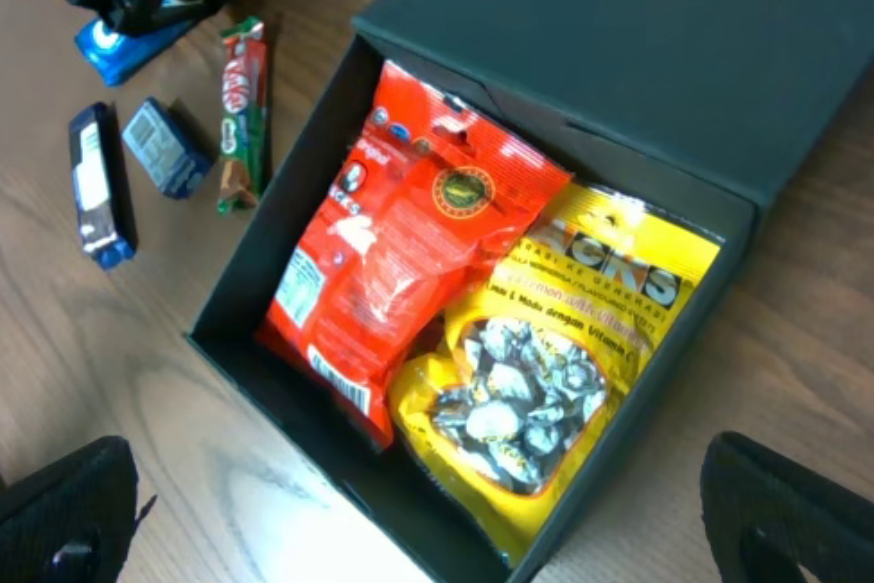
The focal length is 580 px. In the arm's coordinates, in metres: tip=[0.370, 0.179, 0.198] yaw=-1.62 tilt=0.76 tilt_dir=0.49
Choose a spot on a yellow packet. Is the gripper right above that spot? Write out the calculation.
Yellow packet: at (506, 402)
Where the gripper would land: (588, 427)
Offset right in the image ≈ -0.034 m
Offset up in the image ≈ 0.009 m
Image right, in the arm's axes = (cos(yaw), sin(yaw)) = (cos(-1.62), sin(-1.62)) = (-0.049, -0.999)
Image up, in the arm's axes = (-sin(yaw), cos(yaw)) = (0.999, -0.049)
Move = offset right × image right + offset up × image up = -0.034 × (-0.049, -0.999) + 0.009 × (0.999, -0.049) = (0.011, 0.034) m
New position = tip + move = (0.370, 0.179) + (0.011, 0.034) = (0.381, 0.213) m
Distance to move = √(0.011² + 0.034²) = 0.036 m
Lined up (within 0.02 m)? 0.036 ≥ 0.02, so no
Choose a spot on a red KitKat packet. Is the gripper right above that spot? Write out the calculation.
Red KitKat packet: at (442, 189)
Where the gripper would land: (588, 427)
Offset right in the image ≈ -0.058 m
Offset up in the image ≈ 0.106 m
Image right, in the arm's axes = (cos(yaw), sin(yaw)) = (cos(-1.62), sin(-1.62)) = (-0.049, -0.999)
Image up, in the arm's axes = (-sin(yaw), cos(yaw)) = (0.999, -0.049)
Move = offset right × image right + offset up × image up = -0.058 × (-0.049, -0.999) + 0.106 × (0.999, -0.049) = (0.109, 0.053) m
New position = tip + move = (0.370, 0.179) + (0.109, 0.053) = (0.479, 0.232) m
Distance to move = √(0.109² + 0.053²) = 0.121 m
Lined up (within 0.02 m)? 0.121 ≥ 0.02, so no
